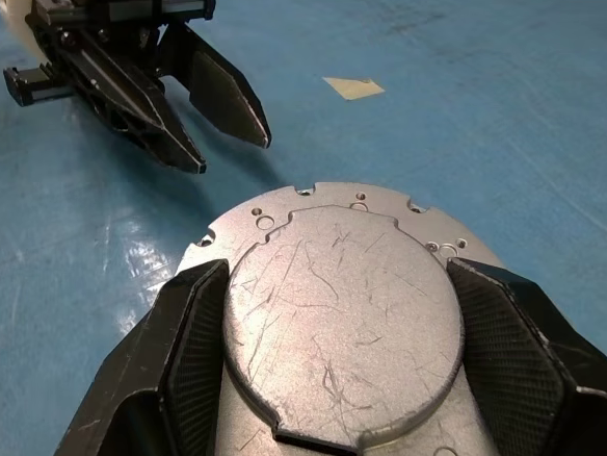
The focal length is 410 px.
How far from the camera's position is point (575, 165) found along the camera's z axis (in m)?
0.201

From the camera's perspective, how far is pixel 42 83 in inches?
6.30

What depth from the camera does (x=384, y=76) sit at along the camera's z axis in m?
0.257

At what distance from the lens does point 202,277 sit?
89 millimetres

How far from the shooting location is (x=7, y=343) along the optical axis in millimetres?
140

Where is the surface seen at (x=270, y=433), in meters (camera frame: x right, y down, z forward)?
(-0.006, 0.039, 0.077)

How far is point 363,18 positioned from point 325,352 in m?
0.303

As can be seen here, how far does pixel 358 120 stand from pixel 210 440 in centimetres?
18.4

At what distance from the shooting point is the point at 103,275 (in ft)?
0.522

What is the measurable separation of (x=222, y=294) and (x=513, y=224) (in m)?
0.137

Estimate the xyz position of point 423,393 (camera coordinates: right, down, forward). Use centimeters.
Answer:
(2.3, 3.2, 7.9)

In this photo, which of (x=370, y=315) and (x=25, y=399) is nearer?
(x=370, y=315)

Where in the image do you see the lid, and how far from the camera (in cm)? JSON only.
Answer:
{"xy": [341, 294], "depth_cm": 9.4}

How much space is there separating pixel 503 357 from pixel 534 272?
0.099 meters

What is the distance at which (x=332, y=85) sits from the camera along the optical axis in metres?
0.248

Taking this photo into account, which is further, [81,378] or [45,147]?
[45,147]

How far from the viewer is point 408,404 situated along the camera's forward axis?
78mm

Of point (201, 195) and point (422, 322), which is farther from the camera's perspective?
point (201, 195)
